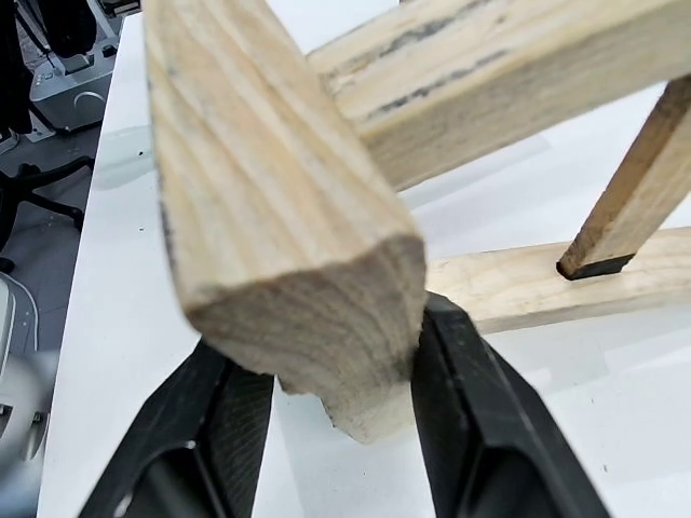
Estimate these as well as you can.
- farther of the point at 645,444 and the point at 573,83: the point at 645,444
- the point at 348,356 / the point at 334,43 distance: 0.062 meters
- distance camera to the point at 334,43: 0.065 meters
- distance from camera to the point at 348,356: 0.063 meters
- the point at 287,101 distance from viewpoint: 0.055 meters
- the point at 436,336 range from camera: 0.066 meters
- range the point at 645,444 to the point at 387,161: 0.171 meters
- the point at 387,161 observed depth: 0.062 meters
